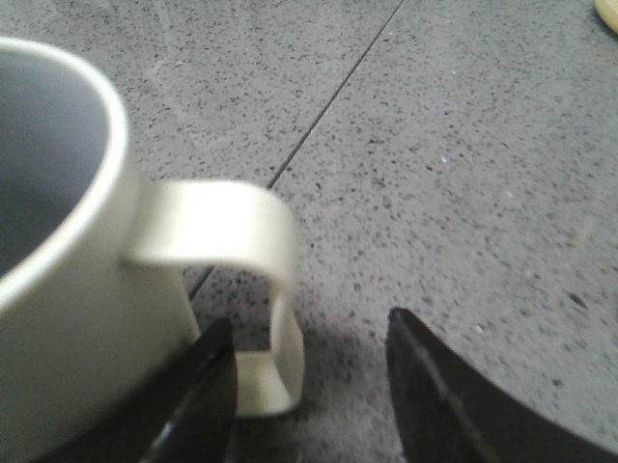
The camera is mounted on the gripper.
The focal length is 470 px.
the cup seen at column 98, row 238 vertical misalignment, end effector frame = Up 5 centimeters.
the cup seen at column 98, row 238 L-R distance from jaws = Left 3 centimeters.
